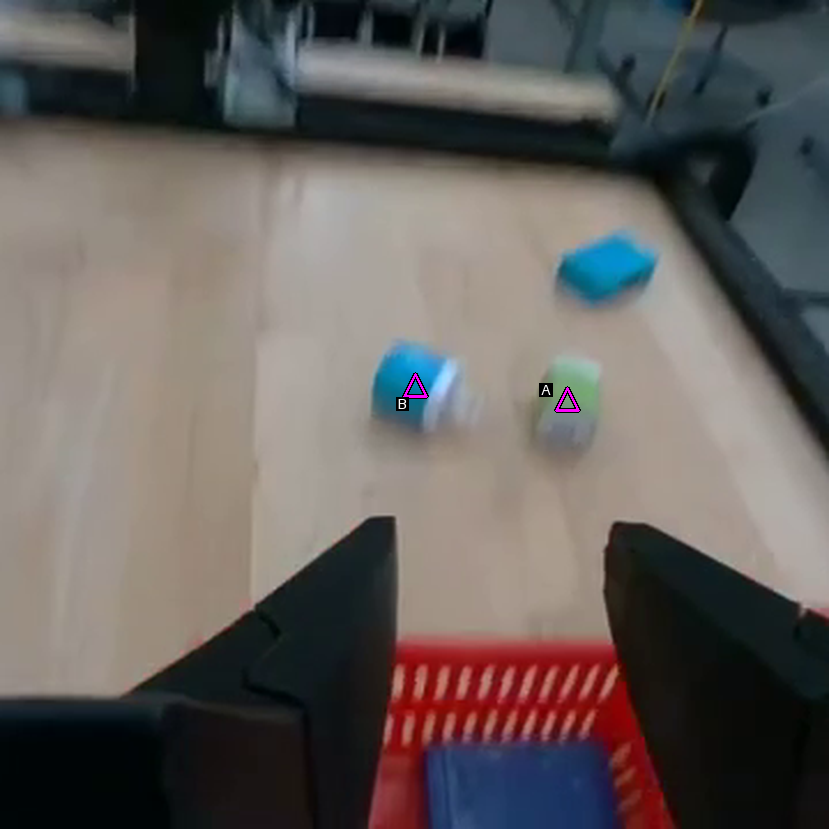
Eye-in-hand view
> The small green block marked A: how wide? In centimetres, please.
2.9 centimeters
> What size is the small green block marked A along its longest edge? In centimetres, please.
4.4 centimeters
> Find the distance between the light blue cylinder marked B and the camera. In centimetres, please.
34.3 centimeters
